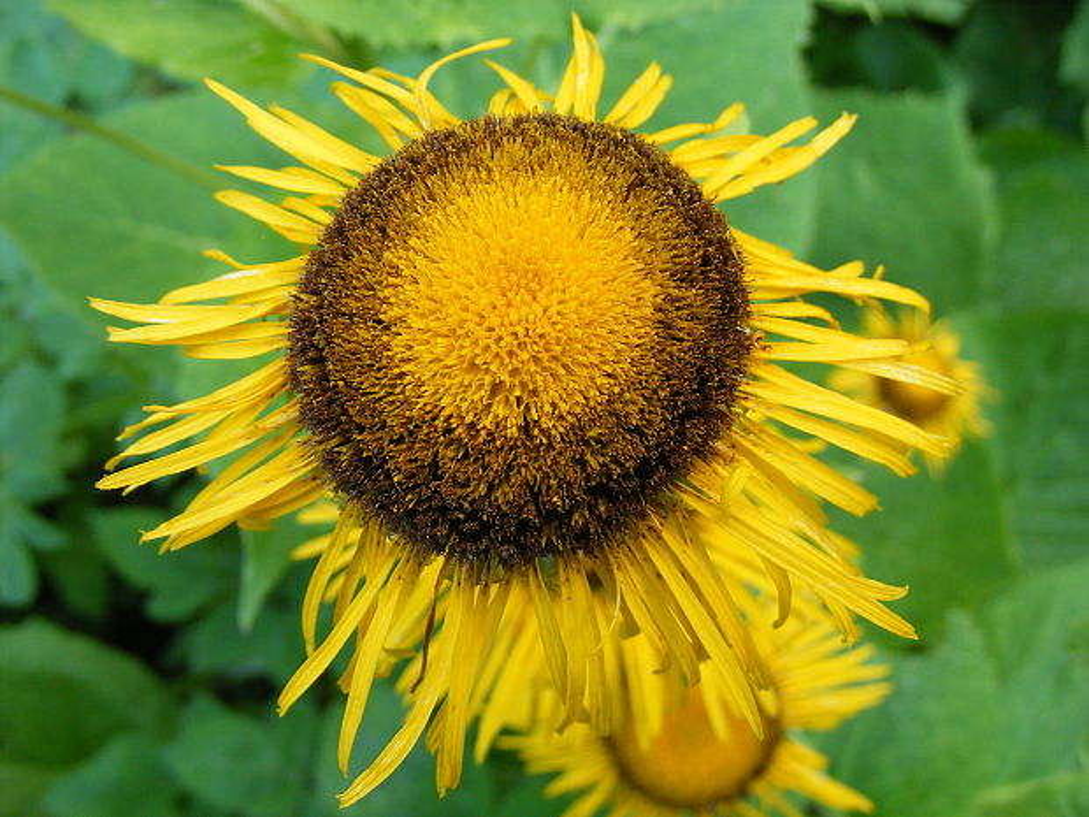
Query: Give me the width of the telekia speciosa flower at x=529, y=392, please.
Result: 63 millimetres.
